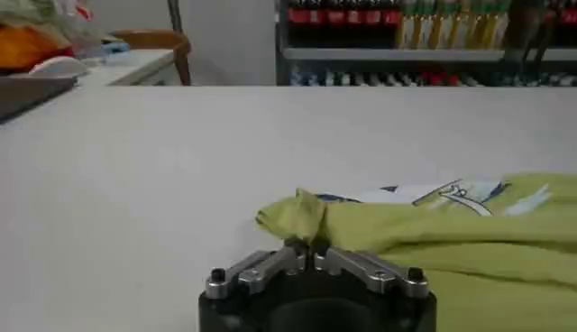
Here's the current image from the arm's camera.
Which is the more faraway one, the point at x=221, y=36 or the cloth near x=308, y=219?
the point at x=221, y=36
Which one is closer up, the point at x=223, y=13 or the point at x=521, y=314?
the point at x=521, y=314
Give the depth of the point at x=434, y=281 relative to the camera. Answer in inches.
8.1 inches
How far does the point at x=434, y=281 sit from the cloth near x=308, y=219 (inches)?
3.8 inches
The point at x=39, y=152 is further than the point at x=536, y=308 by how much (inches)?
7.1 inches
Can you estimate how far the point at x=39, y=152 is from the point at x=221, y=36 (inches)?
62.4 inches
What is the distance between the camera and the point at x=70, y=41 (inches)?
28.1 inches
